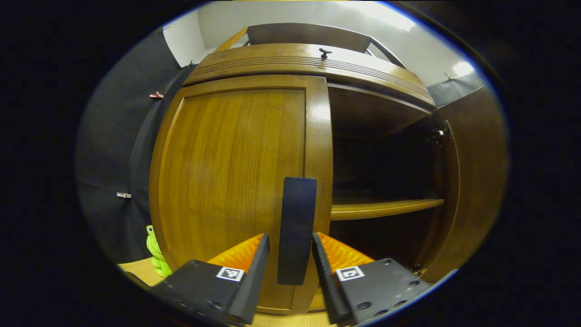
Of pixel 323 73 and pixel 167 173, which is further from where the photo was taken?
pixel 323 73

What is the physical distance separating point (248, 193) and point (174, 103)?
23.2 cm

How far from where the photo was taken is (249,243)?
0.359 feet

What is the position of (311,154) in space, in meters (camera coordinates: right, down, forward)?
(0.026, -0.015, 0.171)

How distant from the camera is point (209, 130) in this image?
0.579ft

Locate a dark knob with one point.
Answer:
[324, 53]

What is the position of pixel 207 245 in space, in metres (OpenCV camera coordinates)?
(-0.116, 0.128, 0.153)

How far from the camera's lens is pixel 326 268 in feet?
0.228

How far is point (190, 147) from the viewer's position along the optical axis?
17.2 centimetres

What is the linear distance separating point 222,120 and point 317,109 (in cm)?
13.1

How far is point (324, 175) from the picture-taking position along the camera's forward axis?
0.548 feet

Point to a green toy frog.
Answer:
(154, 254)

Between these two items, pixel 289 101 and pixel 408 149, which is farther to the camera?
pixel 408 149

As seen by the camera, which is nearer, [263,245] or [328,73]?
[263,245]

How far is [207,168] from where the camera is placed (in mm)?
169

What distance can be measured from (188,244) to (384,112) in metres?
0.460

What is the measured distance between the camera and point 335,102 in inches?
9.86

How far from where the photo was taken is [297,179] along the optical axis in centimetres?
12.8

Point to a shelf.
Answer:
(385, 206)

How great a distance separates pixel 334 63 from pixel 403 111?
18.3cm
